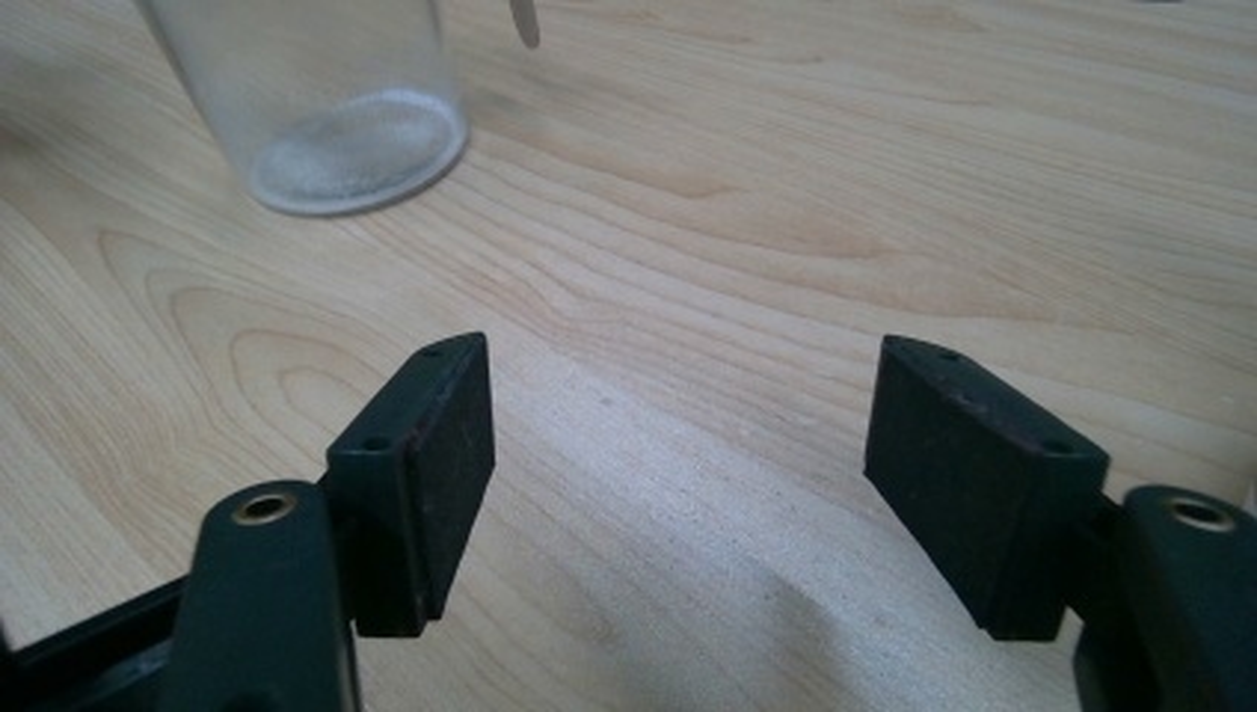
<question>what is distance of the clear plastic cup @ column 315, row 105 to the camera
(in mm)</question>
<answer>171 mm</answer>
